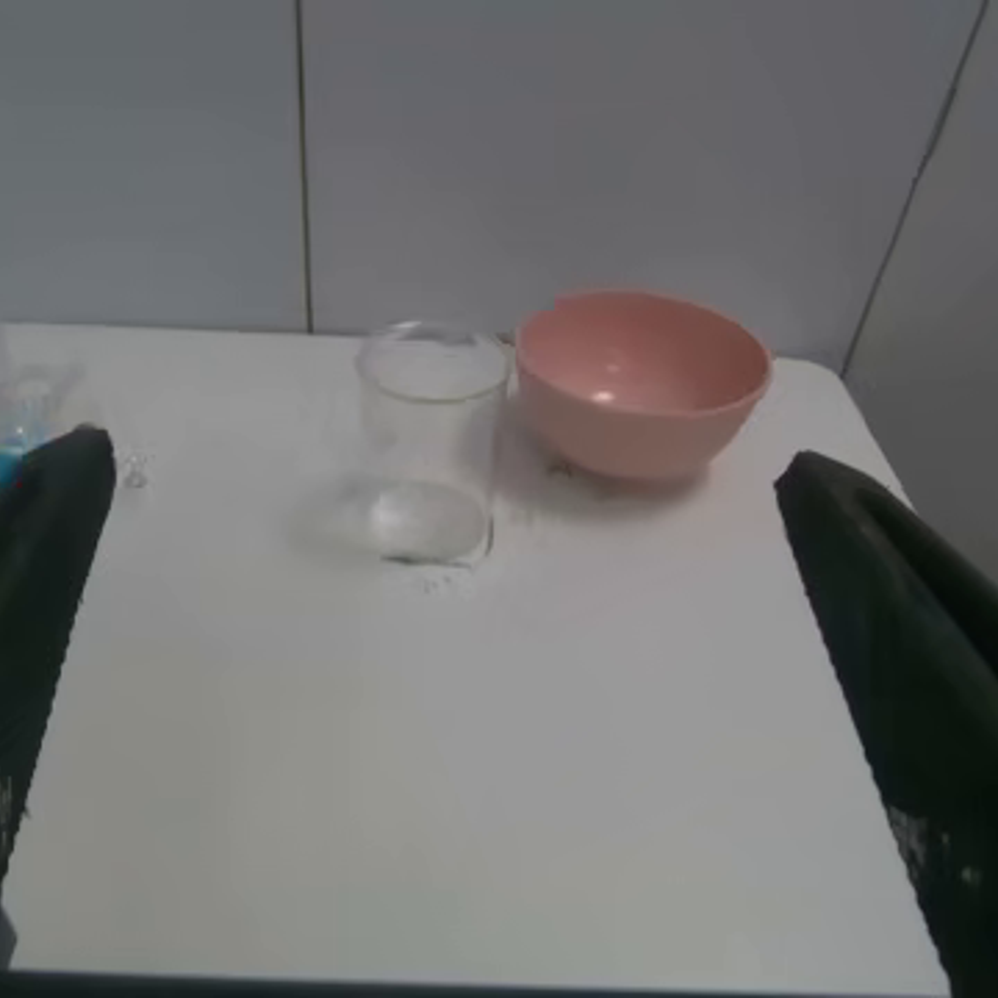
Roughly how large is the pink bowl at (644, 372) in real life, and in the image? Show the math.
Actual size ~ 14.6 cm
Edge pixels: (519, 385), (766, 385)
Apparent size = 766 - 519 = 247 px
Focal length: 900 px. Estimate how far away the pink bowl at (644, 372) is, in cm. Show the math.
Distance = focal length * actual size / apparent size = 900 * 14.6 / 247 = 53.2 cm
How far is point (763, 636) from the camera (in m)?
0.443
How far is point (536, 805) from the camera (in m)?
0.372
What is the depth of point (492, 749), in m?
0.394
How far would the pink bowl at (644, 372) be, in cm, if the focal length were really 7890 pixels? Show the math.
Distance = focal length * actual size / apparent size = 7890 * 14.6 / 247 = 466.4 cm
